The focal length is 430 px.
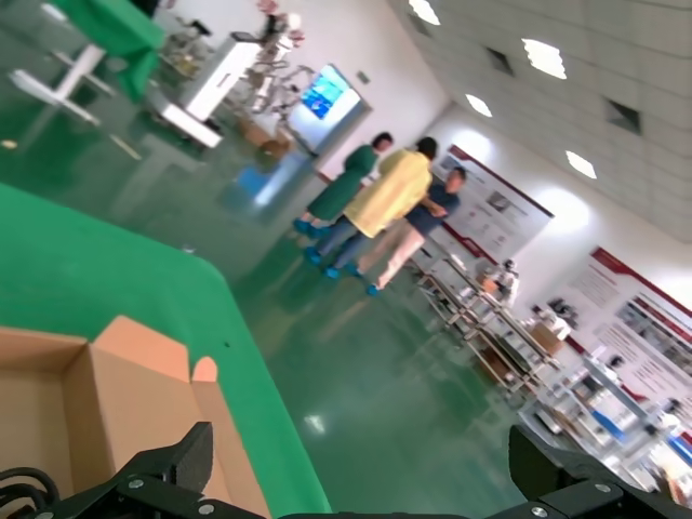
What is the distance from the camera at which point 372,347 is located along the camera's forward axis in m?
3.078

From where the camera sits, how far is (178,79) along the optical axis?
4692 millimetres

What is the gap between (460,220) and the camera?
5895 millimetres

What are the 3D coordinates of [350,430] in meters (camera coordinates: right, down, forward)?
(0.013, 0.826, 2.061)

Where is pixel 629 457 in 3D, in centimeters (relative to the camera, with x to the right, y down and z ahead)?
(234.8, 163.8, 349.1)

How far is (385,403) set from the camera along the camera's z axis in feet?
8.273

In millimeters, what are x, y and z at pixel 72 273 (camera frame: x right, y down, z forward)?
(-385, 16, 587)

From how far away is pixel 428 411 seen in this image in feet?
9.299

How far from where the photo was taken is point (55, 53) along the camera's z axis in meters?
3.182

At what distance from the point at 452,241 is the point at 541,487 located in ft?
19.214

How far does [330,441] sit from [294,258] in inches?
71.76

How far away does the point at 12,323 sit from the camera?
465 millimetres

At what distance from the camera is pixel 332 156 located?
20.356 ft

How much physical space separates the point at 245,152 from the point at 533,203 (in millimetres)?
3676

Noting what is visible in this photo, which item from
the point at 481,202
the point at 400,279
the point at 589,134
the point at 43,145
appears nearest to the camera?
the point at 43,145

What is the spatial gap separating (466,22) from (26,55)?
3973mm

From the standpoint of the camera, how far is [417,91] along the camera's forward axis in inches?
243.25

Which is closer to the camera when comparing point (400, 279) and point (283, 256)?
point (283, 256)

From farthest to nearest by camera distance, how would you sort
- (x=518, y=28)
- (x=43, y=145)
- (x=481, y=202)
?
(x=481, y=202)
(x=518, y=28)
(x=43, y=145)

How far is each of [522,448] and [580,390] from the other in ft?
14.888

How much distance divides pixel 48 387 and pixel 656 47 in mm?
3834

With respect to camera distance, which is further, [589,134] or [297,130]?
[297,130]

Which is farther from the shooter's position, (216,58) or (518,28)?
(518,28)
